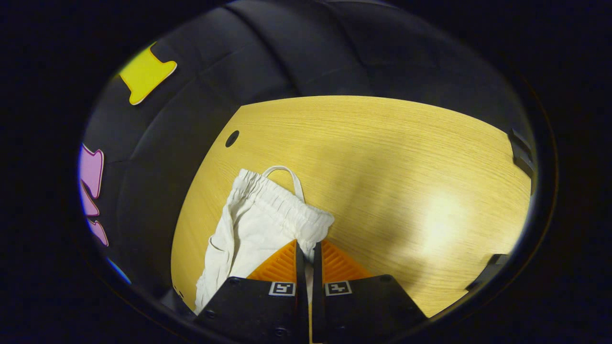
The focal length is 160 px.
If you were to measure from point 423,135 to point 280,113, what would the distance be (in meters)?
0.26

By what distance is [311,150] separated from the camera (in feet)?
0.65

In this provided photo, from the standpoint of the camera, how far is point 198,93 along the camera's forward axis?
32.0cm

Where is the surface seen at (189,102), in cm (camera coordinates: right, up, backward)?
(-35.7, 25.5, -30.9)

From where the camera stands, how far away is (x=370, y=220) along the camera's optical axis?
0.12 m

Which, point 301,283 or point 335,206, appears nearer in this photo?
point 301,283

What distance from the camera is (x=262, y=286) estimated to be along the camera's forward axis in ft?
0.20

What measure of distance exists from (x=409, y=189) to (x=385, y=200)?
0.03 m

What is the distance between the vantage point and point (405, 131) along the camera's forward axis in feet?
0.46

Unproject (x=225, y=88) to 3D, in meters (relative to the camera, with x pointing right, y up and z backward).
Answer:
(-0.280, 0.343, -0.390)

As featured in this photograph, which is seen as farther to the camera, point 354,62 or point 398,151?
point 354,62

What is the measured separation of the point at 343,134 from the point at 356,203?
0.326ft

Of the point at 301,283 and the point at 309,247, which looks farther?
the point at 309,247

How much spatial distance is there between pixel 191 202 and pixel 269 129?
34.0 cm

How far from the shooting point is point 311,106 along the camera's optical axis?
24.5cm

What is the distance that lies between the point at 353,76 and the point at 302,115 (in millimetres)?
400

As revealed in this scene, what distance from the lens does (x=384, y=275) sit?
0.06m

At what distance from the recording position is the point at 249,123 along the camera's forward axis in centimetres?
34.2

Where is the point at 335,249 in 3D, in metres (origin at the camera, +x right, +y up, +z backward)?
(0.025, -0.071, -0.117)

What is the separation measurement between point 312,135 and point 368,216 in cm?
14.3

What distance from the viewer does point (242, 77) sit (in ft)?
1.32

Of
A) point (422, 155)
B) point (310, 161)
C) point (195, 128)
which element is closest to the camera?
point (422, 155)

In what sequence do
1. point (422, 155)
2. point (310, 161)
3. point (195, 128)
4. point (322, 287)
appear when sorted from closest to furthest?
point (322, 287)
point (422, 155)
point (310, 161)
point (195, 128)
